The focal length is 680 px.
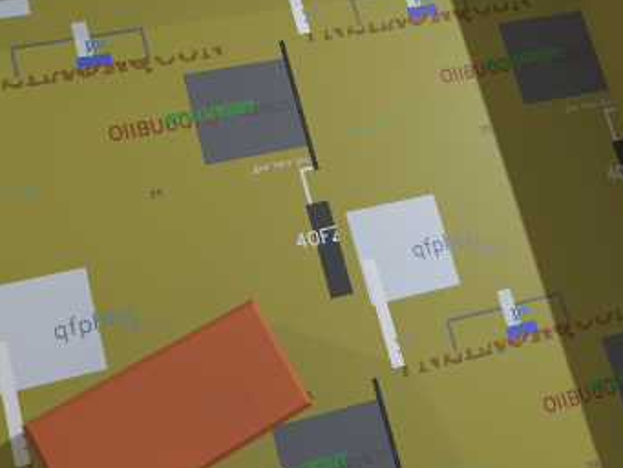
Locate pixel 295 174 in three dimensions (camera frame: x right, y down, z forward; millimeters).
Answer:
(-5, -14, 171)

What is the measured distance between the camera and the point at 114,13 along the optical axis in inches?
6.68

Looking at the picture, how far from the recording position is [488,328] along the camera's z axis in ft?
0.570

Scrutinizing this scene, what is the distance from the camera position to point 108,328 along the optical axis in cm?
15.1

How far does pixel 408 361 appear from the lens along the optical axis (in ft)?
0.546

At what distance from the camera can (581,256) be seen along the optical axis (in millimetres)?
185

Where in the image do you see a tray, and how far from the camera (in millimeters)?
[132,172], 161 millimeters

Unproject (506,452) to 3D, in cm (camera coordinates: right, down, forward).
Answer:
(4.6, 5.3, 16.7)

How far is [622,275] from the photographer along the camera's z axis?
187mm

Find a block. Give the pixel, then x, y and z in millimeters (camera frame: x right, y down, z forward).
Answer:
[165,419], at (-28, 35, 125)

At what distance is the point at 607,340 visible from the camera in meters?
0.181

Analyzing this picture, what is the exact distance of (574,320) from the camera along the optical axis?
0.591 ft
